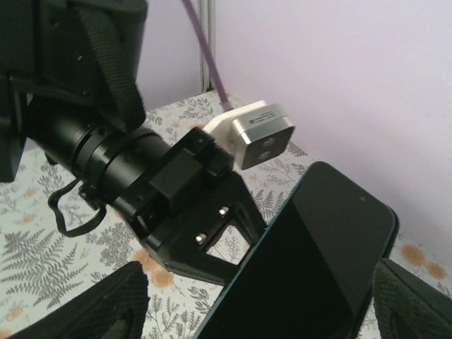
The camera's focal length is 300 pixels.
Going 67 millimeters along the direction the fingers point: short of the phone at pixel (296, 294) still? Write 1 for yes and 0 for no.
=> 0
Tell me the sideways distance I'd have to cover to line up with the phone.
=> Right 19 millimeters.
